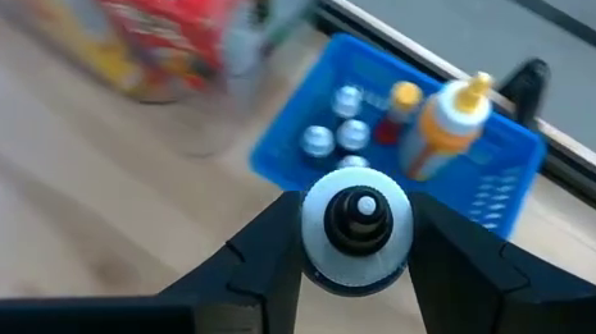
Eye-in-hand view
**Quick one: the tiny white-capped bottle at pixel (355, 228) or the blue bin at pixel (497, 191), which is farther out from the camera?**
That's the blue bin.

**Between the blue bin at pixel (497, 191) and the point at (590, 13), what's the distance in cm? A rough figure will do.**
Approximately 153 cm.

**Say how far the tiny white-capped bottle at pixel (355, 228) is from the white cap at pixel (391, 259). Answer in cm. A rough figure will do.**
I'd say 1 cm.

**Depth estimate for the white cap at pixel (391, 259), please. Answer in cm. A rough figure will do.**
9 cm or so.

**What depth would a depth sensor at the camera report for the point at (299, 147) in cm? A rough figure will do.**
Depth: 30 cm.

**Between the point at (590, 13) and the point at (95, 214), which is further from where the shot was taken?**
The point at (590, 13), I'd say.

**Depth to the point at (40, 234), please. Answer in cm. A rough figure will do.**
29 cm.

